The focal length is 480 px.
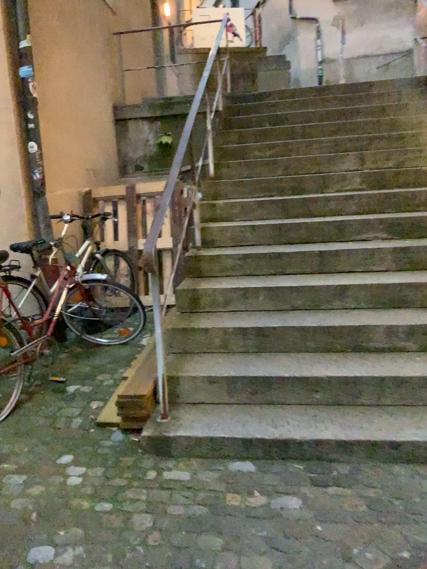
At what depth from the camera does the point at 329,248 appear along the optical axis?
3.34 meters

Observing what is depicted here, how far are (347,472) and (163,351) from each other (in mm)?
1210

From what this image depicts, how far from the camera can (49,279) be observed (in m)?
3.73

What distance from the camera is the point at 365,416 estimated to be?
2.29 metres

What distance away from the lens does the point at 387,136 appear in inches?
182

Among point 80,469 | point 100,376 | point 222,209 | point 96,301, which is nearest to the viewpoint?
point 80,469

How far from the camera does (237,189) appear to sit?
4.21m

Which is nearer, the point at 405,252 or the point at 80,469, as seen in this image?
the point at 80,469

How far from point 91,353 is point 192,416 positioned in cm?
141

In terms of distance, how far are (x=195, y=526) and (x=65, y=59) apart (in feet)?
13.0

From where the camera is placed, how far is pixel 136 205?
4.65 metres

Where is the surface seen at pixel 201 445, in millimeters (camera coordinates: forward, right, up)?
(2277, -56, -767)

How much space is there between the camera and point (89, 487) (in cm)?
209

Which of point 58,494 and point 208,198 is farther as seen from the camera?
point 208,198

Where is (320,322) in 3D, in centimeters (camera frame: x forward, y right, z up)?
(279, 63, -22)

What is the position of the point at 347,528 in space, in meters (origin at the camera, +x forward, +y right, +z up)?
(1.78, 0.50, -0.90)

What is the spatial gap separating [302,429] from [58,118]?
3.31 meters

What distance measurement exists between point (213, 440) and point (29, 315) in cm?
181

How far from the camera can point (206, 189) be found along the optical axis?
14.1 feet

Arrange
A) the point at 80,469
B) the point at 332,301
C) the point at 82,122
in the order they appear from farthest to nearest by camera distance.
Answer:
1. the point at 82,122
2. the point at 332,301
3. the point at 80,469

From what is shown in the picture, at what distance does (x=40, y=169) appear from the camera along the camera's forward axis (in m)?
3.73

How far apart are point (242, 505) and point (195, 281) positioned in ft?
5.40

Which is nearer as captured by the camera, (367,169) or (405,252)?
(405,252)
